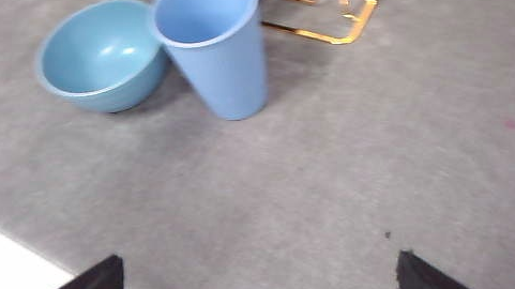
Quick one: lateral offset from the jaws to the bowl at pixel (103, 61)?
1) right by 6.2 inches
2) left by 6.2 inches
2)
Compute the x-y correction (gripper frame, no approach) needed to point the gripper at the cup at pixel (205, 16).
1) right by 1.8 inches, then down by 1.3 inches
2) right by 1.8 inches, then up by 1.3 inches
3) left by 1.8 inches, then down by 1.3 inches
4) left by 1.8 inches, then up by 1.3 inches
4)
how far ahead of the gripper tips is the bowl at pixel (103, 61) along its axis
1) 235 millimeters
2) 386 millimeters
2)
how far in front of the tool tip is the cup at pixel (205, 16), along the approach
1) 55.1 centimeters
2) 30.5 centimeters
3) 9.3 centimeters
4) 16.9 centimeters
2)
